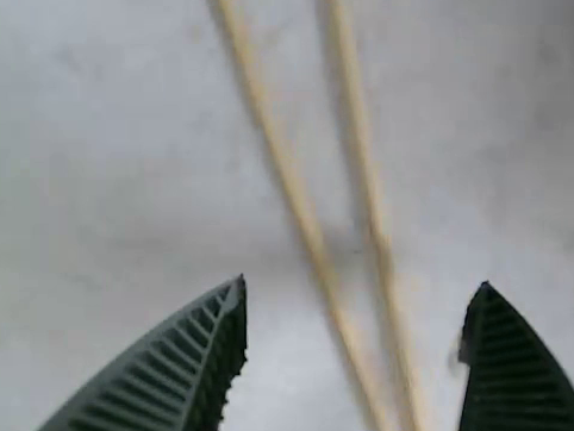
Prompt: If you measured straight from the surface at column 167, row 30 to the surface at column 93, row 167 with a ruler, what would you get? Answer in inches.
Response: My estimate is 1.7 inches.

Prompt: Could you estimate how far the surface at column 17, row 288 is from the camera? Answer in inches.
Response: It's 6.3 inches away.

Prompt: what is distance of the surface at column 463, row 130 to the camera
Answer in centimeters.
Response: It's 14.3 centimeters away.

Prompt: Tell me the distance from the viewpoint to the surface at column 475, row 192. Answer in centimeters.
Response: It's about 14.5 centimeters away.

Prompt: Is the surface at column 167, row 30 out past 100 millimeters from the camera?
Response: Yes.

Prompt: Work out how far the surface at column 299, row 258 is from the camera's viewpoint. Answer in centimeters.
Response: 15.2 centimeters or so.

